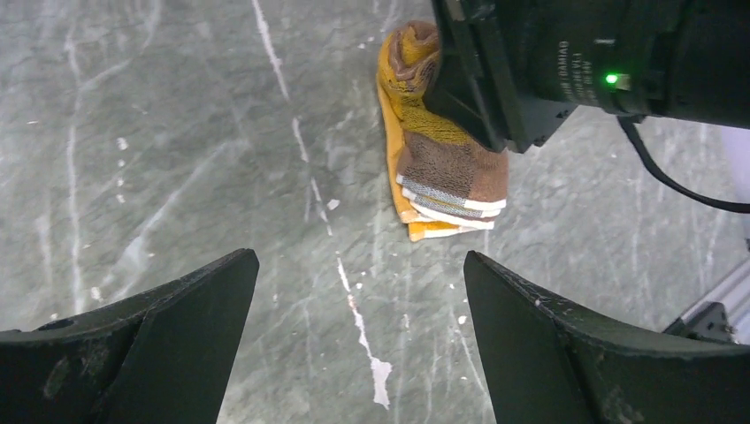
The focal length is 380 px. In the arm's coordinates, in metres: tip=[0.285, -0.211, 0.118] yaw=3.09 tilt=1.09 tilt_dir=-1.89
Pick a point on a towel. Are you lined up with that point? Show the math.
Towel: at (446, 174)
Going straight down, the gripper lands at: (286, 261)
Error right in the picture ~ 0.095 m
Error up in the picture ~ 0.060 m
Picture right, in the arm's axes = (cos(yaw), sin(yaw)) = (cos(3.09), sin(3.09)) = (-0.999, 0.052)
Picture up, in the arm's axes = (-sin(yaw), cos(yaw)) = (-0.052, -0.999)
Move = error right * picture right + error up * picture up = 0.095 * (-0.999, 0.052) + 0.060 * (-0.052, -0.999) = (-0.098, -0.055) m
New position = tip + move = (0.285, -0.211) + (-0.098, -0.055) = (0.187, -0.266) m
Length of the move = sqrt((-0.098)**2 + (-0.055)**2) = 0.112 m
Lined up (within 0.02 m)? 0.112 >= 0.02, so no
